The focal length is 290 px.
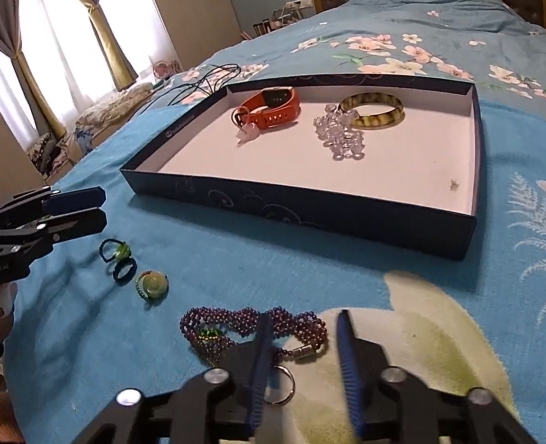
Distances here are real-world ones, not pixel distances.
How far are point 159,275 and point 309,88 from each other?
0.801ft

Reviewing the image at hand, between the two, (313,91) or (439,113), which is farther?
(313,91)

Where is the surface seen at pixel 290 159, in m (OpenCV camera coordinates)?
(0.013, -0.049, 0.228)

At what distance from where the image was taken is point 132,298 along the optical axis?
6.95 inches

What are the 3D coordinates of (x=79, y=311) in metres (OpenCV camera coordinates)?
(-0.155, 0.065, 0.185)

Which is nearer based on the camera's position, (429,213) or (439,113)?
(429,213)

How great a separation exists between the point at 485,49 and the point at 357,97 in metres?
0.82

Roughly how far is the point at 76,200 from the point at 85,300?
84 mm

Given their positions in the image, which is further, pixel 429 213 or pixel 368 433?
pixel 429 213

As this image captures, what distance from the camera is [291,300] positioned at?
5.53 inches

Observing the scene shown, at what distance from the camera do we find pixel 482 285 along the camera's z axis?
0.11 metres

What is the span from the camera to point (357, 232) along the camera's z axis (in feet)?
0.49

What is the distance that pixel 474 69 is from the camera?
0.51 metres

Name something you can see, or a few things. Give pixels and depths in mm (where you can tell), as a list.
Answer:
- yellow-green ring (153,285)
- silver keyring (283,385)
- pale crystal pendant (247,134): 272 mm
- black ring (123,271)
- mottled yellow-brown bangle (371,112)
- purple beaded bracelet (225,324)

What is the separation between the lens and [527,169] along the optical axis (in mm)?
147

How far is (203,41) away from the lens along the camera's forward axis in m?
2.28

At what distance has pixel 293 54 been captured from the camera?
660 mm

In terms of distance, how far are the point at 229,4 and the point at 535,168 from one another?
10.246 feet
